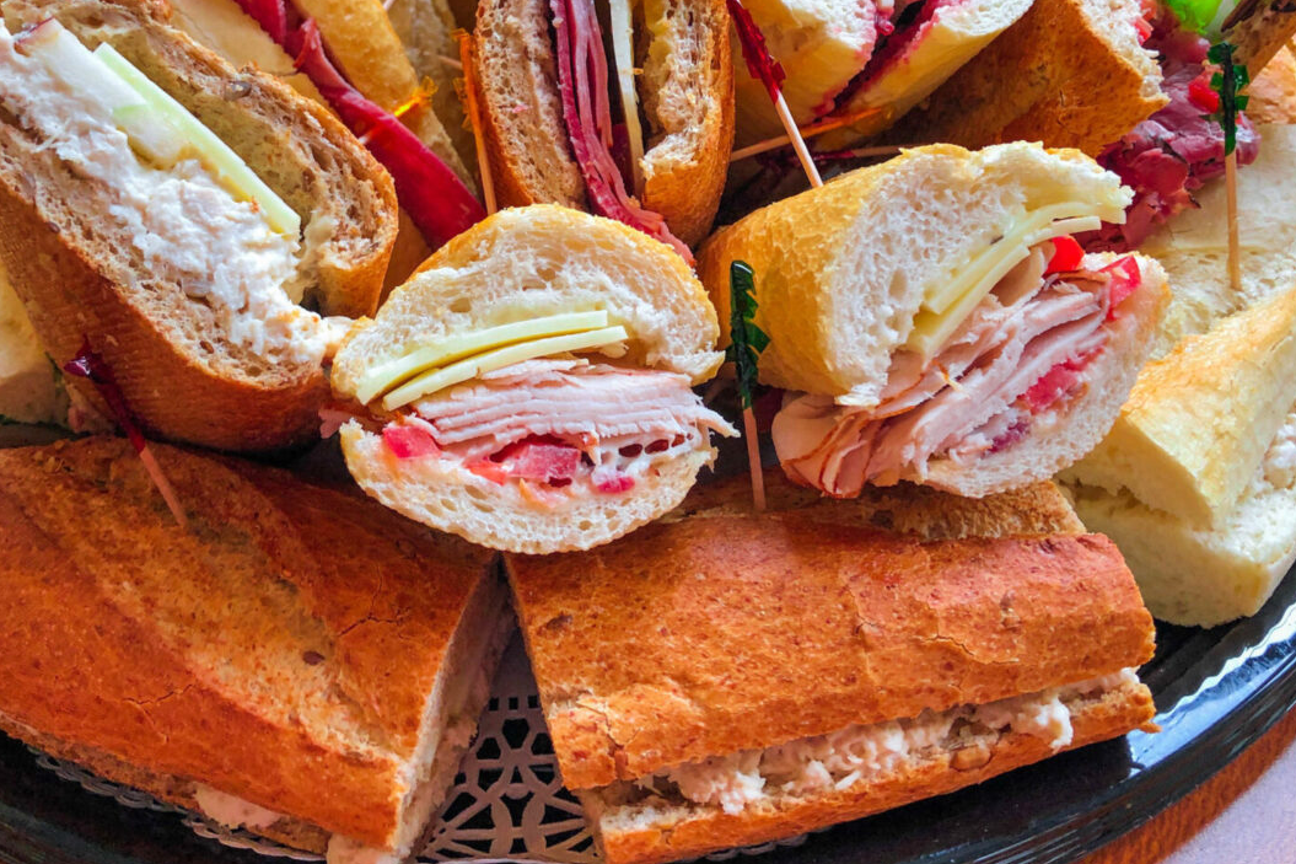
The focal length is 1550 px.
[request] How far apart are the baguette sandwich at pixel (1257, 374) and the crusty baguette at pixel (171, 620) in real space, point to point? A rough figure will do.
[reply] Straight line: 10 inches.
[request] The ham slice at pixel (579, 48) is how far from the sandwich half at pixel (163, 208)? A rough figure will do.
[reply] Close to 4 inches.
